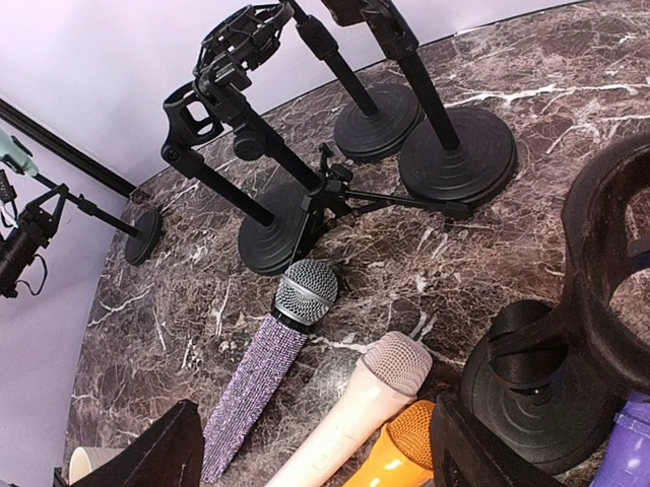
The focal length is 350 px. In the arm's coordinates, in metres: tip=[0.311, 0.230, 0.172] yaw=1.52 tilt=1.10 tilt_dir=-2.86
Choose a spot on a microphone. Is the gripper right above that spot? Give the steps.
Microphone: at (387, 379)
Going straight down, the gripper lands at: (427, 423)
Offset right in the image ≈ -0.024 m
Offset up in the image ≈ 0.031 m
Image right, in the arm's axes = (cos(yaw), sin(yaw)) = (cos(1.52), sin(1.52)) = (0.051, 0.999)
Image up, in the arm's axes = (-sin(yaw), cos(yaw)) = (-0.999, 0.051)
Move = offset right × image right + offset up × image up = -0.024 × (0.051, 0.999) + 0.031 × (-0.999, 0.051) = (-0.032, -0.022) m
Goal = tip + move = (0.311, 0.230) + (-0.032, -0.022) = (0.279, 0.208) m
Length of the move = √((-0.032)² + (-0.022)²) = 0.039 m
Lined up (within 0.02 m)? 0.039 ≥ 0.02, so no
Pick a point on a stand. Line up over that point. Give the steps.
Stand: at (376, 124)
Going straight down, the gripper lands at: (427, 423)
Offset right in the image ≈ -0.014 m
Offset up in the image ≈ 0.287 m
Image right, in the arm's axes = (cos(yaw), sin(yaw)) = (cos(1.52), sin(1.52)) = (0.051, 0.999)
Image up, in the arm's axes = (-sin(yaw), cos(yaw)) = (-0.999, 0.051)
Move = offset right × image right + offset up × image up = -0.014 × (0.051, 0.999) + 0.287 × (-0.999, 0.051) = (-0.287, 0.001) m
Goal = tip + move = (0.311, 0.230) + (-0.287, 0.001) = (0.024, 0.231) m
Length of the move = √((-0.287)² + 0.001²) = 0.287 m
Lined up already (within 0.02 m)? 0.287 ≥ 0.02, so no
